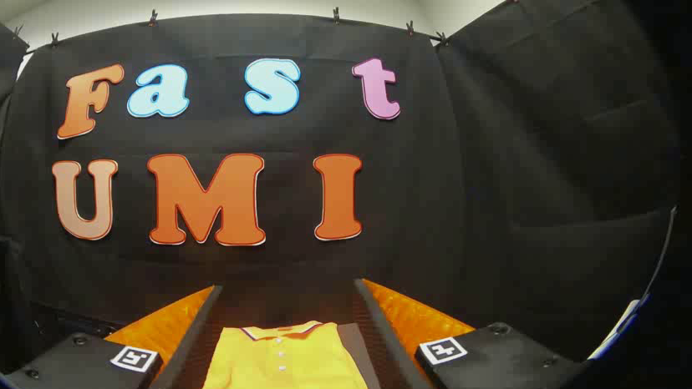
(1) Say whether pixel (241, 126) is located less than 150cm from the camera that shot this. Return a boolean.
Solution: True
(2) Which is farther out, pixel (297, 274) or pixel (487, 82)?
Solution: Pixel (487, 82)
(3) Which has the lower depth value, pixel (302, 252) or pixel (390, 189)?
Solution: Pixel (302, 252)
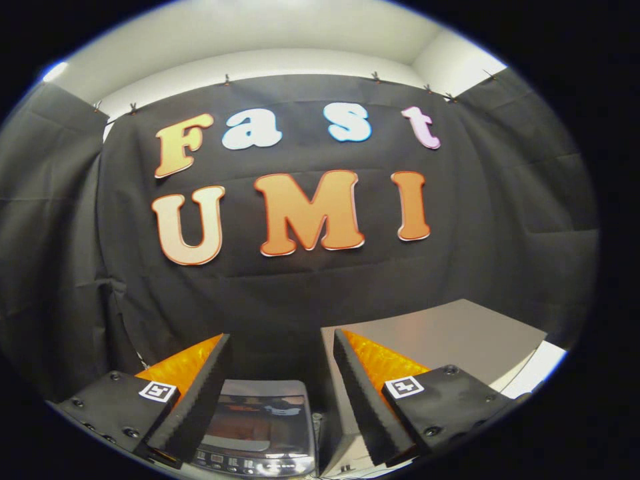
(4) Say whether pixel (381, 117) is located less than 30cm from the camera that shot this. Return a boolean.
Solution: False
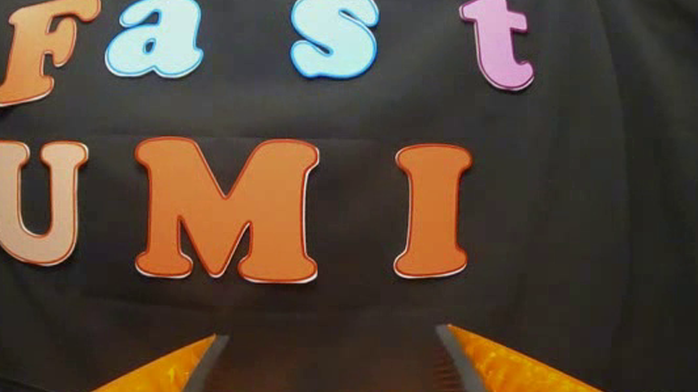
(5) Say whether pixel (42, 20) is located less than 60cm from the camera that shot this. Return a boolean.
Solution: False
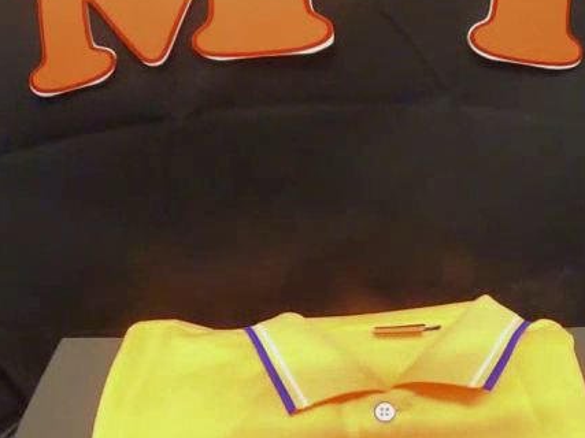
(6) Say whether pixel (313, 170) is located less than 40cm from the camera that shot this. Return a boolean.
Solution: False
